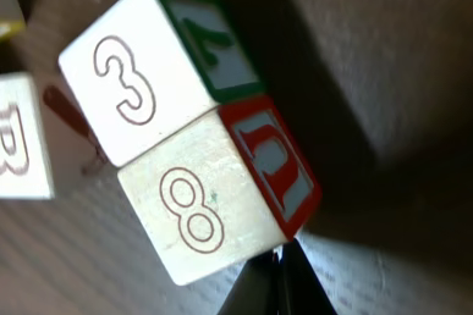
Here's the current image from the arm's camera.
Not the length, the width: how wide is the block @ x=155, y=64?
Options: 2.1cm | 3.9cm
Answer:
3.9cm
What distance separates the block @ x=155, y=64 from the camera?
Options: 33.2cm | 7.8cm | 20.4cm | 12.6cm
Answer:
7.8cm
